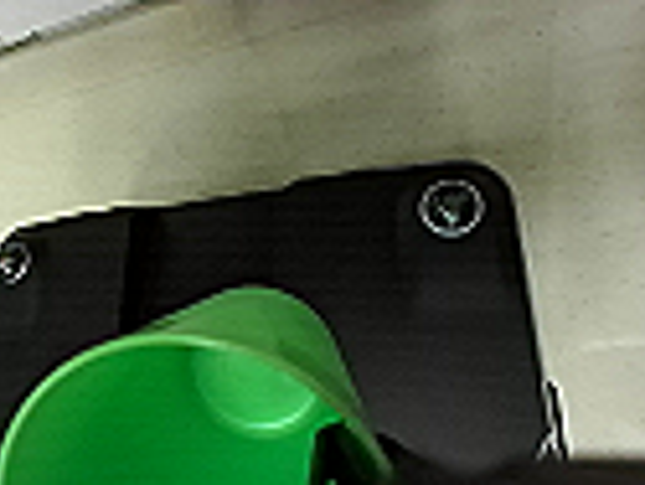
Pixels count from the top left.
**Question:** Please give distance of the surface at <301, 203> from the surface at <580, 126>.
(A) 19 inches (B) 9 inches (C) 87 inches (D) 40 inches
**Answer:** A

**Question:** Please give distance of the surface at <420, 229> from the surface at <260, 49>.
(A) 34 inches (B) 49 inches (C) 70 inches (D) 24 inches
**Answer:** D

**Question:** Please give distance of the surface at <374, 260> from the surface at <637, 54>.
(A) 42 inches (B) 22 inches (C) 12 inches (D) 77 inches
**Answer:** B

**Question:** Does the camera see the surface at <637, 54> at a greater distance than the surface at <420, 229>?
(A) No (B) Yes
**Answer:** B

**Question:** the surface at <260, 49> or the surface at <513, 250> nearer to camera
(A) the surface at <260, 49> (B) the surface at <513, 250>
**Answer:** B

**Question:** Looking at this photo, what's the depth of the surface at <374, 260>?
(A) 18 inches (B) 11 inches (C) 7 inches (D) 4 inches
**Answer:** A

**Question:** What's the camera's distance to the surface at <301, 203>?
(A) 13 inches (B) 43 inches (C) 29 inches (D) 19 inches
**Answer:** D

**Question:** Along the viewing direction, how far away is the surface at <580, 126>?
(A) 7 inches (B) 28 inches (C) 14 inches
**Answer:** B

